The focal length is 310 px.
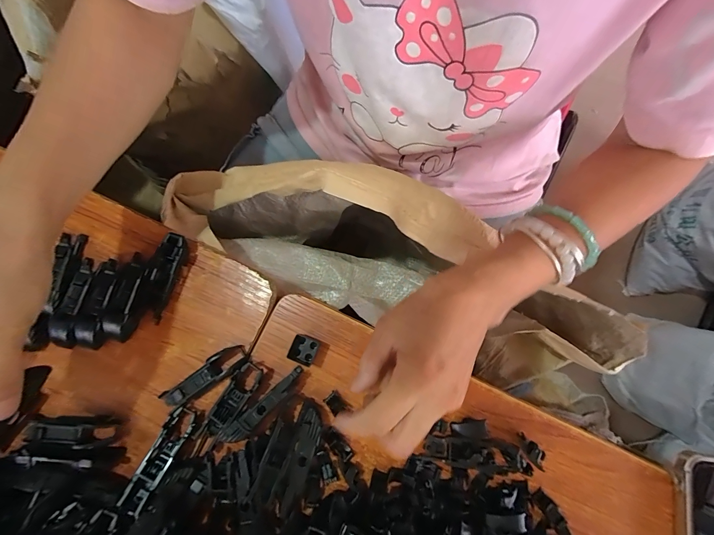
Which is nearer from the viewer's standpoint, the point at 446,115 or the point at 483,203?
the point at 446,115

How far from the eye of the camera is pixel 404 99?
246 millimetres

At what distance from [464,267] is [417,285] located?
15.2cm

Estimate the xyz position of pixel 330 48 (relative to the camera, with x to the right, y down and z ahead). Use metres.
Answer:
(-0.023, -0.192, 0.275)

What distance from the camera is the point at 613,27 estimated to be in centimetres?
17.0

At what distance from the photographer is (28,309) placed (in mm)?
172

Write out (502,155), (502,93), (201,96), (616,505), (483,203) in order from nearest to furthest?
1. (502,93)
2. (616,505)
3. (502,155)
4. (483,203)
5. (201,96)

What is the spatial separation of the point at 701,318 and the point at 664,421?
344 millimetres

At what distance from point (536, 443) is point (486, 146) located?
10.51 inches

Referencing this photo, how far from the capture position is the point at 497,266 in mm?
212

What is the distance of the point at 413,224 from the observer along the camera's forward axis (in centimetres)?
28.0

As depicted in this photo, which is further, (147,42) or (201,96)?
(201,96)

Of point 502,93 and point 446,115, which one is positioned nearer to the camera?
point 502,93

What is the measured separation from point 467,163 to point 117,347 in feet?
1.195

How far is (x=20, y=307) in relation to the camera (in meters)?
0.169

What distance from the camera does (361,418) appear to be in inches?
7.37

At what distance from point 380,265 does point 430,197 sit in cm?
11.5

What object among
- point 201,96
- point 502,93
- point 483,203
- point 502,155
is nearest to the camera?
point 502,93

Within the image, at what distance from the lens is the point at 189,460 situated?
23.7cm

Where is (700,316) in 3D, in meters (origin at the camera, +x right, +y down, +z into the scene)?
(0.928, 0.132, 0.850)

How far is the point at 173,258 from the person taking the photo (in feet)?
0.846

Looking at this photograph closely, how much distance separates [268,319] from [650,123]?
0.307 meters

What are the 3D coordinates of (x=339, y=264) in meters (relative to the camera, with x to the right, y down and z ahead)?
(-0.021, -0.004, 0.372)
